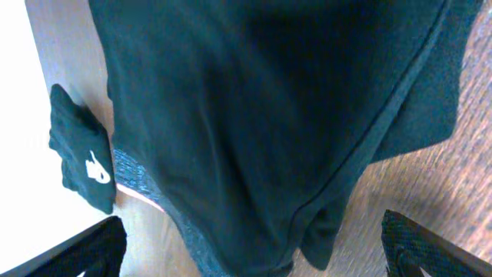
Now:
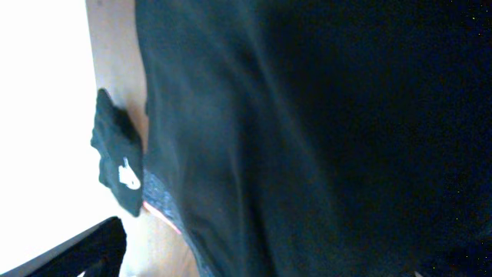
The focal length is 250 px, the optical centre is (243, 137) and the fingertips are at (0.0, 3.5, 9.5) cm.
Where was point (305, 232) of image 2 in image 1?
[275, 149]
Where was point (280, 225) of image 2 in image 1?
[251, 154]
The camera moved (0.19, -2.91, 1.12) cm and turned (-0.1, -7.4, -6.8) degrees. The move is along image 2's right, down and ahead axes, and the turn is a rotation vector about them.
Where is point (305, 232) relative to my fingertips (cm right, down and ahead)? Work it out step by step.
Same point in image 1: (275, 149)
Lens distortion: small
With the camera's turn undone = (275, 149) rotated by (0.1, 7.4, 6.8) degrees = (307, 155)
Parallax in y = 155 - 232 = -77 px
Pixels from centre = 155 - 137 = 18 px
Depth = (focal length * move down - pixels from centre * move ahead) / parallax = (250 * (-2.91) - 18 * 1.12) / (-77) = (-727.5 - 20.16) / (-77) = -747.66 / (-77) = 9.7 cm
Right of the camera = (x - centre x) * depth / focal length = (305 - 243) * 9.7 / 250 = 2.4 cm
Down from the camera = (y - centre y) * depth / focal length = (232 - 137) * 9.7 / 250 = 3.7 cm
From the fingertips = (right, down, depth) - fingertips = (2.4, 3.7, 9.7) - (0.0, 3.5, 9.5) = (2.4, 0.2, 0.2) cm
If I closed now, would that point be between the fingertips? maybe
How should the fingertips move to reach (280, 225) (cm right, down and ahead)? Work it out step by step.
Same point in image 1: (251, 154)
Lens distortion: small
With the camera's turn undone = (251, 154) rotated by (0.1, 7.4, 6.8) degrees = (281, 157)
Parallax in y = 157 - 225 = -68 px
Pixels from centre = 157 - 137 = 20 px
Depth = (focal length * move down - pixels from centre * move ahead) / parallax = (250 * (-2.91) - 20 * 1.12) / (-68) = (-727.5 - 22.4) / (-68) = -749.9 / (-68) = 11.0 cm
Right of the camera = (x - centre x) * depth / focal length = (280 - 243) * 11.0 / 250 = 1.6 cm
Down from the camera = (y - centre y) * depth / focal length = (225 - 137) * 11.0 / 250 = 3.9 cm
From the fingertips = (right, down, depth) - fingertips = (1.6, 3.9, 11.0) - (0.0, 3.5, 9.5) = (1.6, 0.4, 1.5) cm
If I closed now, would that point be between the fingertips? maybe
